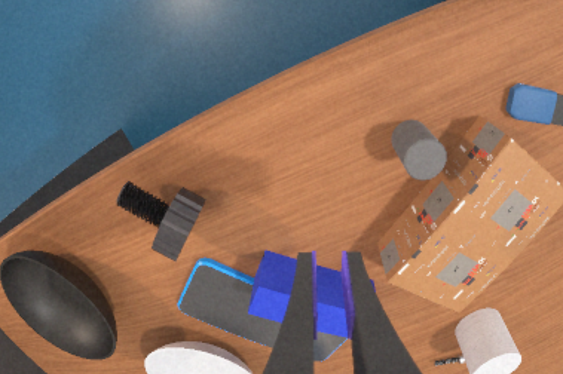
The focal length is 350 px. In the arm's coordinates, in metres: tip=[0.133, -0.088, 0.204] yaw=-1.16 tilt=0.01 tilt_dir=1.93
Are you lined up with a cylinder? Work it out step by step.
Cylinder: at (418, 150)
Going straight down, the gripper lands at: (322, 149)
Gap right in the image ≈ 0.051 m
Gap up in the image ≈ 0.015 m
Image right, in the arm's axes = (cos(yaw), sin(yaw)) = (cos(-1.16), sin(-1.16)) = (0.399, -0.917)
Image up, in the arm's axes = (-sin(yaw), cos(yaw)) = (0.917, 0.399)
Move = gap right * image right + gap up * image up = 0.051 * (0.399, -0.917) + 0.015 * (0.917, 0.399) = (0.034, -0.041) m
Goal = tip + move = (0.133, -0.088) + (0.034, -0.041) = (0.167, -0.129) m
Length of the move = sqrt(0.034^2 + (-0.041)^2) = 0.053 m
Lined up (within 0.02 m)? 0.053 >= 0.02, so no
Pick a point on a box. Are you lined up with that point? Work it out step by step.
Box: at (470, 218)
Going straight down, the gripper lands at: (322, 149)
Gap right in the image ≈ 0.089 m
Gap up in the image ≈ -0.027 m
Image right, in the arm's axes = (cos(yaw), sin(yaw)) = (cos(-1.16), sin(-1.16)) = (0.399, -0.917)
Image up, in the arm's axes = (-sin(yaw), cos(yaw)) = (0.917, 0.399)
Move = gap right * image right + gap up * image up = 0.089 * (0.399, -0.917) + (-0.027) * (0.917, 0.399) = (0.011, -0.092) m
Goal = tip + move = (0.133, -0.088) + (0.011, -0.092) = (0.144, -0.180) m
Length of the move = sqrt(0.011^2 + (-0.092)^2) = 0.093 m
Lined up (within 0.02 m)? 0.093 >= 0.02, so no
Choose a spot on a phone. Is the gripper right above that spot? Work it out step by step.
Phone: at (229, 303)
Going straight down, the gripper lands at: (322, 149)
Gap right in the image ≈ -0.076 m
Gap up in the image ≈ -0.136 m
Image right, in the arm's axes = (cos(yaw), sin(yaw)) = (cos(-1.16), sin(-1.16)) = (0.399, -0.917)
Image up, in the arm's axes = (-sin(yaw), cos(yaw)) = (0.917, 0.399)
Move = gap right * image right + gap up * image up = -0.076 * (0.399, -0.917) + (-0.136) * (0.917, 0.399) = (-0.155, 0.015) m
Goal = tip + move = (0.133, -0.088) + (-0.155, 0.015) = (-0.022, -0.073) m
Length of the move = sqrt((-0.155)^2 + 0.015^2) = 0.156 m
Lined up (within 0.02 m)? 0.156 >= 0.02, so no
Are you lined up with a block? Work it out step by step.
Block: at (281, 285)
Going straight down, the gripper lands at: (322, 149)
Gap right in the image ≈ -0.027 m
Gap up in the image ≈ -0.087 m
Image right, in the arm's axes = (cos(yaw), sin(yaw)) = (cos(-1.16), sin(-1.16)) = (0.399, -0.917)
Image up, in the arm's axes = (-sin(yaw), cos(yaw)) = (0.917, 0.399)
Move = gap right * image right + gap up * image up = -0.027 * (0.399, -0.917) + (-0.087) * (0.917, 0.399) = (-0.091, -0.010) m
Goal = tip + move = (0.133, -0.088) + (-0.091, -0.010) = (0.042, -0.098) m
Length of the move = sqrt((-0.091)^2 + (-0.010)^2) = 0.092 m
Lined up (within 0.02 m)? 0.092 >= 0.02, so no
